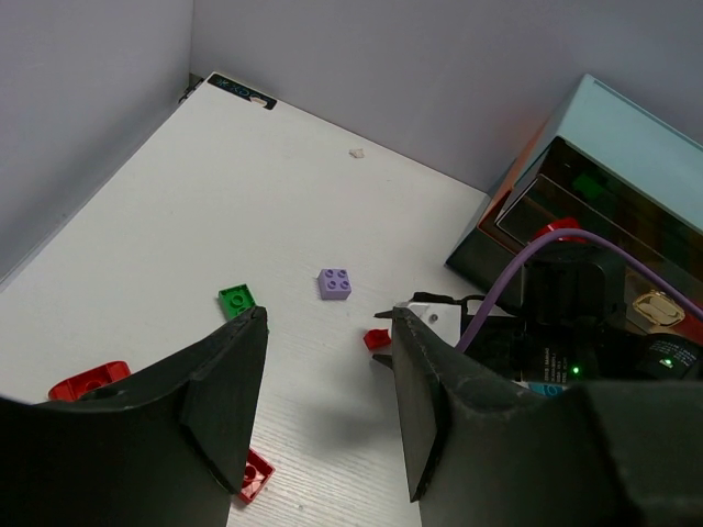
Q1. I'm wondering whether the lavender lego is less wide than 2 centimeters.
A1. no

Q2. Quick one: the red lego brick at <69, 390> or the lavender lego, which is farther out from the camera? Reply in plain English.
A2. The lavender lego sits farther back.

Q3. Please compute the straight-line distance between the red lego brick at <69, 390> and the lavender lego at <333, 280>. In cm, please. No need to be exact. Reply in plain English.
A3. About 28 centimeters apart.

